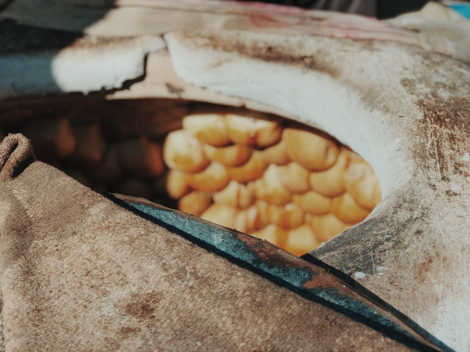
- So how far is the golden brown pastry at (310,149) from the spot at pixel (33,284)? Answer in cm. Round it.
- About 48 cm.
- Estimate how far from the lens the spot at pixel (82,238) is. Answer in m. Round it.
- About 0.66 m.
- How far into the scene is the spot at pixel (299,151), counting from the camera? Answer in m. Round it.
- About 1.02 m.
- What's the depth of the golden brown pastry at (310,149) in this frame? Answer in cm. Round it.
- About 100 cm.
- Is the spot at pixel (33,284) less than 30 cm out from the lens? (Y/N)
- N.
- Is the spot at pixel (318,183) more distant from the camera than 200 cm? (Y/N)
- N.
